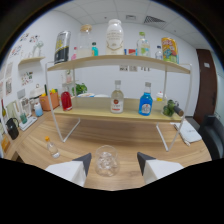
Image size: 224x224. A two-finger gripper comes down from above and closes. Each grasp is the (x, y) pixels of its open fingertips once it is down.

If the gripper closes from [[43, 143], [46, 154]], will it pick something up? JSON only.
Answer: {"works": false, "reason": "misses"}

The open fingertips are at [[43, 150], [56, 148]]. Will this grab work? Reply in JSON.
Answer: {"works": false, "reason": "misses"}

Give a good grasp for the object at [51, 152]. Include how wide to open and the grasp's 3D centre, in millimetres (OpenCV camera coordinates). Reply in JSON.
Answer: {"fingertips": [[44, 147], [55, 140]], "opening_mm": 57, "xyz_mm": [-228, 117, 246]}

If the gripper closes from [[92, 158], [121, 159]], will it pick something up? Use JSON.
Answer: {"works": true}

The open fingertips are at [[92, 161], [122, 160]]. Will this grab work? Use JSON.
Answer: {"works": true}

